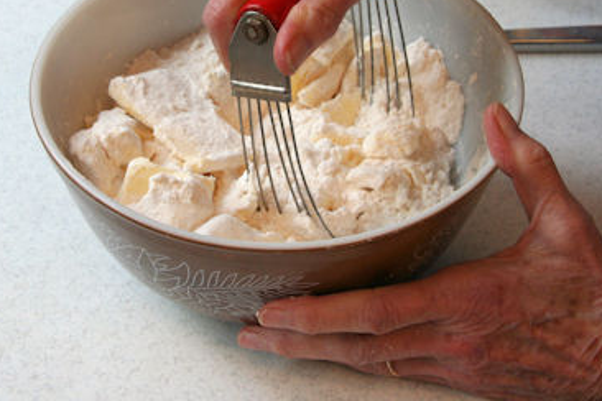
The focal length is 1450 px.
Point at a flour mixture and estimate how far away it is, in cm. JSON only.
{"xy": [333, 138], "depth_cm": 81.5}
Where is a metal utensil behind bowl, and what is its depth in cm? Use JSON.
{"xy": [573, 38], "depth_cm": 95.6}
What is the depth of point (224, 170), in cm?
80.3
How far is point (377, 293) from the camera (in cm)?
72.6
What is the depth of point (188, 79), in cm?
85.3
